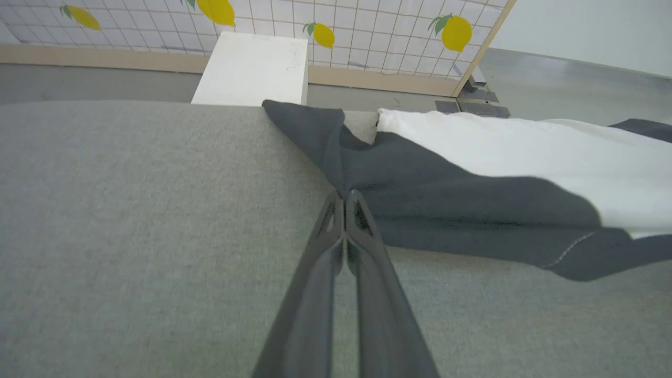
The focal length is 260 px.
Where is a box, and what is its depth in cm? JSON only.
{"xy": [251, 69], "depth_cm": 57.3}
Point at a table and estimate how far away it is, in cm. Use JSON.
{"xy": [130, 220], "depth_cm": 17.5}
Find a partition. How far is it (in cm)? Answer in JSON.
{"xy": [367, 37], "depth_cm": 63.3}
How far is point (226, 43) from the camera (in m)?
0.608
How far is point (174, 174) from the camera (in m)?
0.196
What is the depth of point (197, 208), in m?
0.184
